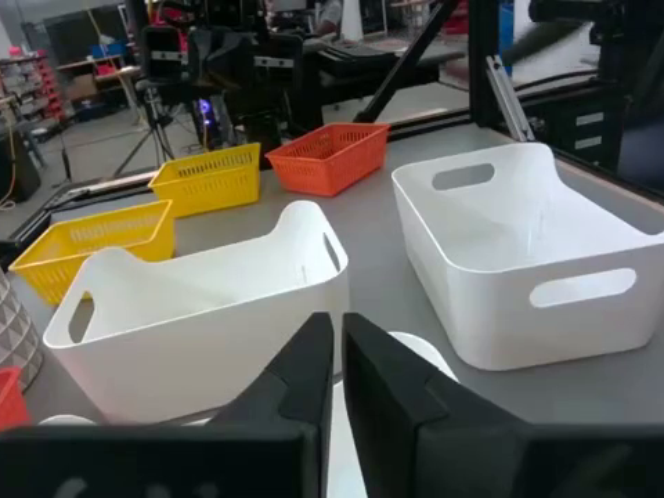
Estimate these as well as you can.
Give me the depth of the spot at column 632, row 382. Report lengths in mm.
277 millimetres.
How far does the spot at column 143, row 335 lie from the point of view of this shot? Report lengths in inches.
10.4 inches.
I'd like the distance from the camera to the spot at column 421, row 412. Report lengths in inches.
2.4 inches.
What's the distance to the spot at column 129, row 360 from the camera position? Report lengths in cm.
27.0 centimetres.
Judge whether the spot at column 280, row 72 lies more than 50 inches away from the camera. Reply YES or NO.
NO.
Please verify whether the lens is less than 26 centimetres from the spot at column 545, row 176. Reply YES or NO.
NO.
